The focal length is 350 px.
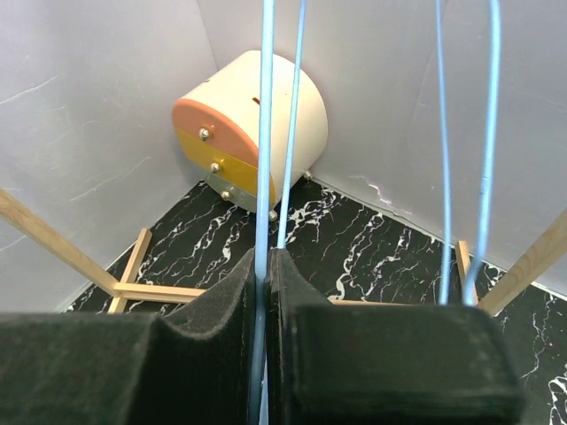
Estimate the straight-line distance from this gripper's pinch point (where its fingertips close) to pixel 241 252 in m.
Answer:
0.514

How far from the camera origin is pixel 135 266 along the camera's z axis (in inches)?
25.60

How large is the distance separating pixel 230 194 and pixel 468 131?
412mm

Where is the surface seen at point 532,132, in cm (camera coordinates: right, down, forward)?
(30.5, -10.2, 42.2)

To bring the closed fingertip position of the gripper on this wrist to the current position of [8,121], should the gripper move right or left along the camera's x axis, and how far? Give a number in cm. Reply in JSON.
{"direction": "left", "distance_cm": 36.5}

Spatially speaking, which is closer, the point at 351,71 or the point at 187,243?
the point at 351,71

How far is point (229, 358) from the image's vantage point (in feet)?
0.250

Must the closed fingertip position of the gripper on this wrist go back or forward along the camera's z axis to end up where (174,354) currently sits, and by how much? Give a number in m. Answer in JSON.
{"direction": "back", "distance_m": 0.104}

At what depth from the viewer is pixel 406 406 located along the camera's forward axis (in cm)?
2.9

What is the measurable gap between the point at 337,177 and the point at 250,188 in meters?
0.204

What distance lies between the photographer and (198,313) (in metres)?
0.080

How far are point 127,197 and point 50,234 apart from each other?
23.2cm

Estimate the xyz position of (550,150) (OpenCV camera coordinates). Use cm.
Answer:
(32.8, -8.1, 42.4)

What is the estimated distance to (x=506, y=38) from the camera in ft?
1.228

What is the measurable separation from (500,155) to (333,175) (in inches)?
12.29

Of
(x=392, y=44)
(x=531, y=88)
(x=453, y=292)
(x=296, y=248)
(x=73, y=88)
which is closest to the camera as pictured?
(x=531, y=88)

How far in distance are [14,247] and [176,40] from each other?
1.432 ft

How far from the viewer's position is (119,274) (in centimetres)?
66.6

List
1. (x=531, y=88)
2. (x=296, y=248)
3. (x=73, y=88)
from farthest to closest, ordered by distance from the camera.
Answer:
(x=296, y=248) > (x=73, y=88) > (x=531, y=88)

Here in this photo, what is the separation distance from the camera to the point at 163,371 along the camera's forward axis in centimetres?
4.5

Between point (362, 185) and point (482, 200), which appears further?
point (362, 185)

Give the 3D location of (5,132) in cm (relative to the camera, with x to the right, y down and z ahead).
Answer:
(-38.0, -11.4, 47.0)

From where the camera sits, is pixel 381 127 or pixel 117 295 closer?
pixel 381 127

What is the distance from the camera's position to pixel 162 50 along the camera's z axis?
1.945ft

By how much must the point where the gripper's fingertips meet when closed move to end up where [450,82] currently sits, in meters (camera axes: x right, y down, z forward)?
(0.222, -0.188, 0.295)

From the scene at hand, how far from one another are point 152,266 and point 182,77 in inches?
14.25

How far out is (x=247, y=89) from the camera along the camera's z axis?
53.1cm
